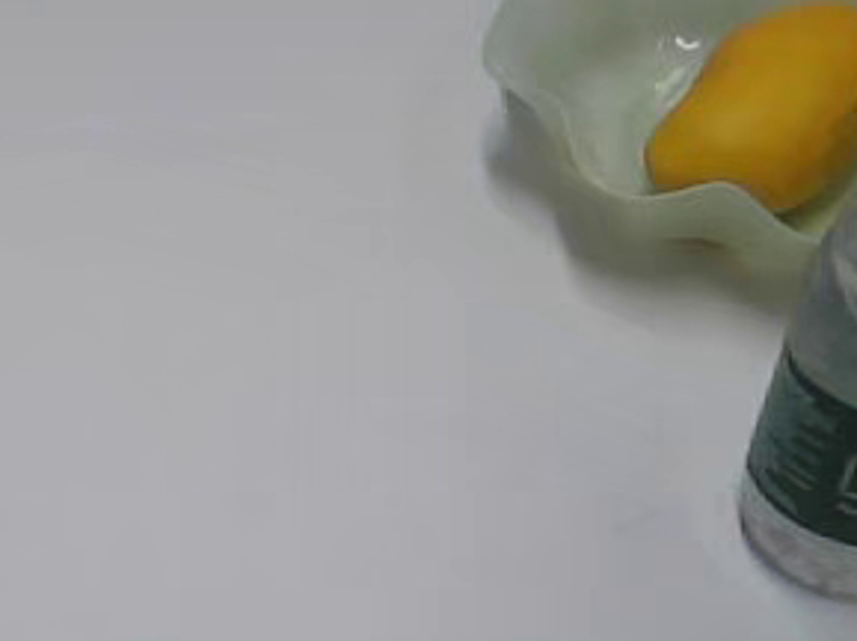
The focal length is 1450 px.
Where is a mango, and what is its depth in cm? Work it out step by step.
Position in the image: (787, 105)
Endpoints: (709, 57), (852, 163)
Size in the image = √((852 - 709)² + (163 - 57)²) = 178 px
Real size ≈ 6.4 cm
Depth = focal length × real size / size in the image = 1450 × 6.4 / 178 = 52.1 cm
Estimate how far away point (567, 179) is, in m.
0.557
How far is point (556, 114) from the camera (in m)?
0.519
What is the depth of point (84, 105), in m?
0.593
